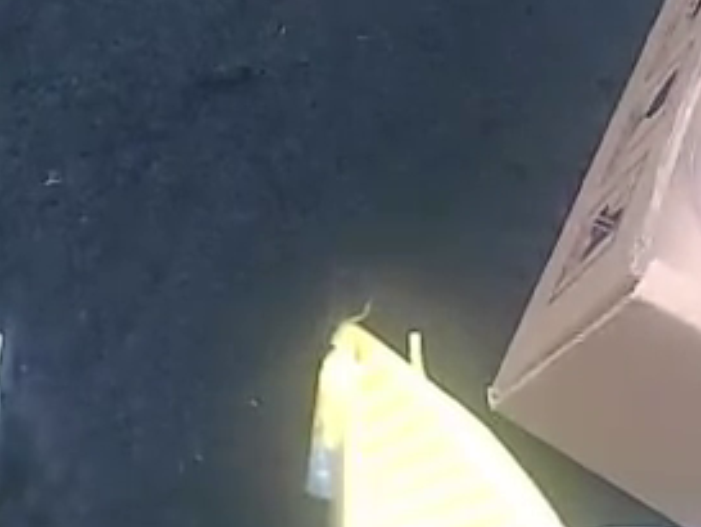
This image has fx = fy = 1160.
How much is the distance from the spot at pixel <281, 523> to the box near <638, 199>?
7.9 centimetres
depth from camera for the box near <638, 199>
About 20.2 centimetres from the camera.
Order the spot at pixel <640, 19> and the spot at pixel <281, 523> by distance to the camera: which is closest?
Closer: the spot at pixel <281, 523>
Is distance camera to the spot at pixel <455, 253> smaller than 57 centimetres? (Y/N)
Y.
